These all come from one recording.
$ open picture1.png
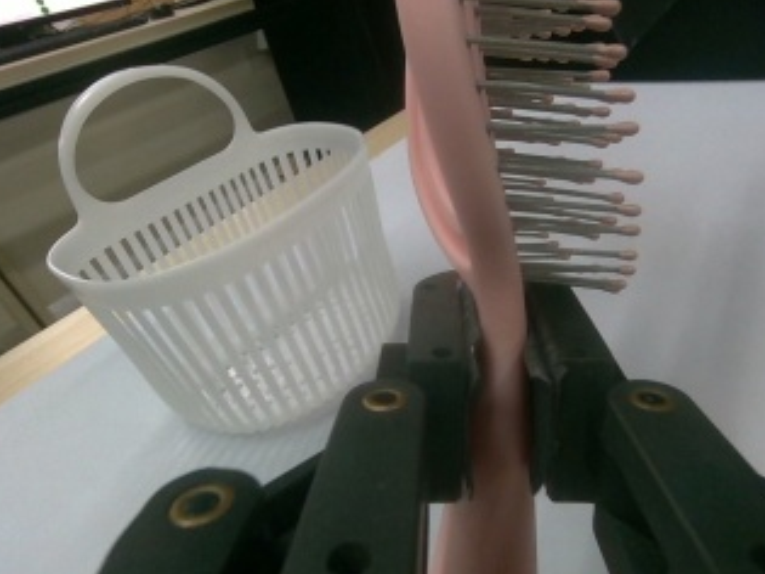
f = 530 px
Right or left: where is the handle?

left

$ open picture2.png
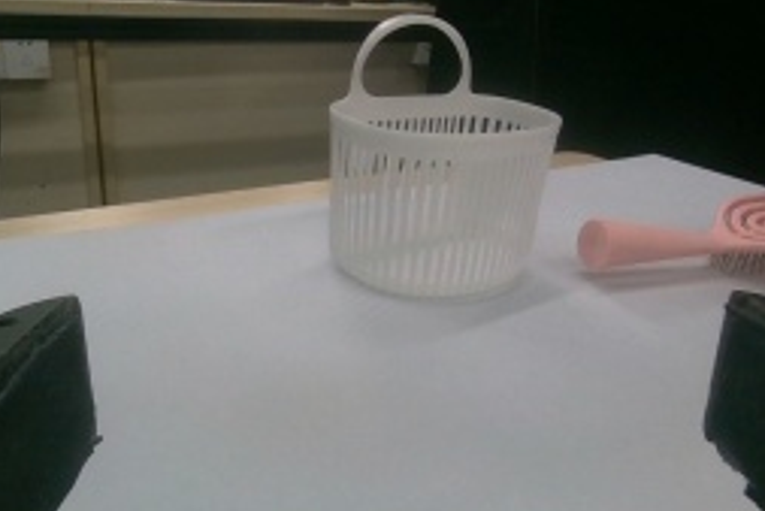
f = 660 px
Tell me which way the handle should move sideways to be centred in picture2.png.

left

